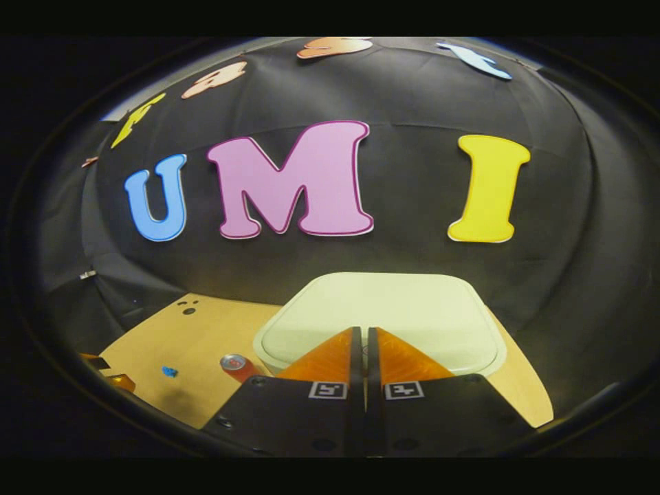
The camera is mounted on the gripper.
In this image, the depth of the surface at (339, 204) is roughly 42 centimetres.
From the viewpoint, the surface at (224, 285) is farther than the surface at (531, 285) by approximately 26 centimetres.
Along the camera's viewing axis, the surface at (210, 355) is 43 centimetres out.
